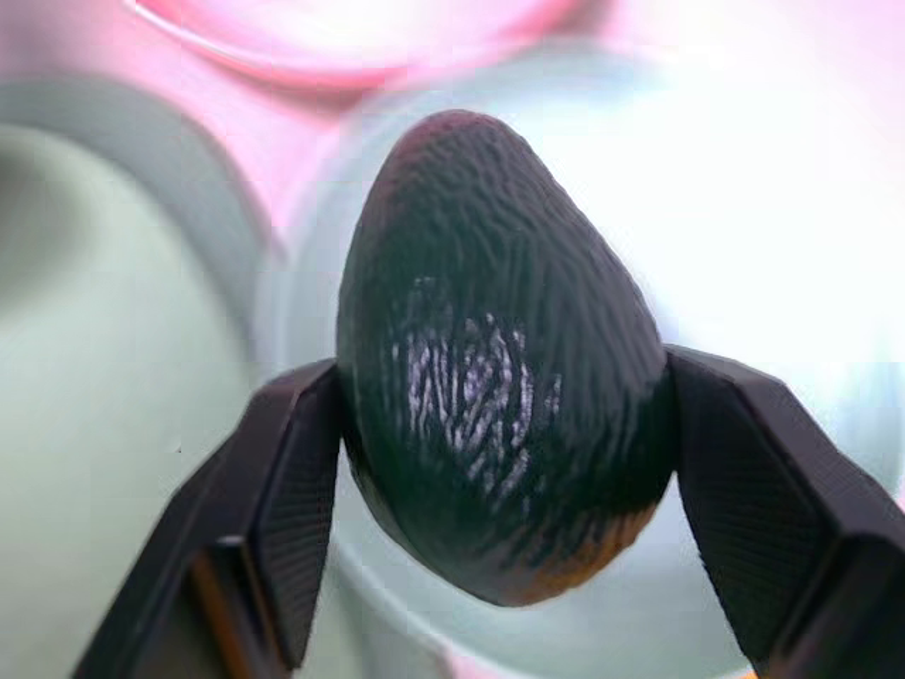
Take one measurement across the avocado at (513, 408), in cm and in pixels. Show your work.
Actual size ≈ 6.9 cm
Endpoints: (361, 217), (624, 548)
Size in the image = √((624 − 361)² + (548 − 217)²) = 423 px
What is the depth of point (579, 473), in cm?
7.4
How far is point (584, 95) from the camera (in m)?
0.20
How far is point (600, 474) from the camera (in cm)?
7.6
